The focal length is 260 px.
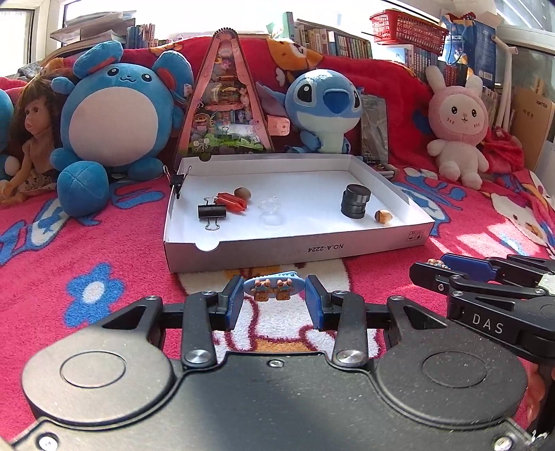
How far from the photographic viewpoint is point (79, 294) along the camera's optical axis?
178mm

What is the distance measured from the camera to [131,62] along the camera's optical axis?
336mm

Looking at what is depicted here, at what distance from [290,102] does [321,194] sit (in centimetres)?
17.7

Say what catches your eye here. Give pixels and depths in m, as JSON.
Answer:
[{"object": "white box", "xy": [291, 248], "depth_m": 0.235}, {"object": "blue bear hair clip", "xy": [274, 286], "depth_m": 0.142}, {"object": "binder clip", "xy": [212, 211], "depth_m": 0.292}]

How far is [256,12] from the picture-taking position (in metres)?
0.564

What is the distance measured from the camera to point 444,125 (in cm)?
49.1

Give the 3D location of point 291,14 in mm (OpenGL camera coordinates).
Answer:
(34, 450, -438)

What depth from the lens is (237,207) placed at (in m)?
0.310

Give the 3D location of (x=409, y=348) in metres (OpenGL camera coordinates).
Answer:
(0.037, -0.036, -0.058)

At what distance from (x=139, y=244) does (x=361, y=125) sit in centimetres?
48.3

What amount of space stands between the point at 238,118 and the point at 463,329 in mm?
421

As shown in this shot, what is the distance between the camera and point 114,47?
0.281 m

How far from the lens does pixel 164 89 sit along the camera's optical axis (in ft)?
1.185

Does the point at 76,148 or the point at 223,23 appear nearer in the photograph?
the point at 76,148

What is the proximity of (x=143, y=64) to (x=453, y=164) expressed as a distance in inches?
26.20

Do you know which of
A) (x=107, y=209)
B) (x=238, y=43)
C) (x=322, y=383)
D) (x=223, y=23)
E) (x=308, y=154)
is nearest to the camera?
(x=322, y=383)

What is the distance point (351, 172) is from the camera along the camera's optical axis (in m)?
0.458
